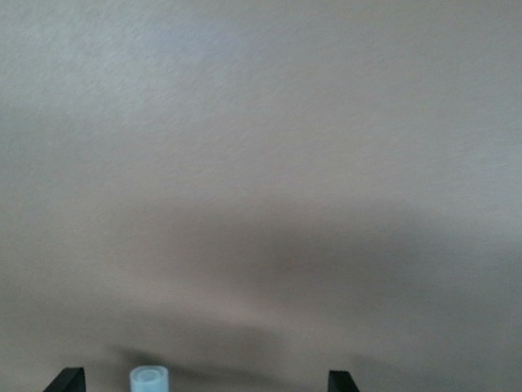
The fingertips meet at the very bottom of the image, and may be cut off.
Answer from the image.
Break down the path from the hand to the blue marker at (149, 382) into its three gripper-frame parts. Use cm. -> left 2.6, then down 0.5, then forward 0.8
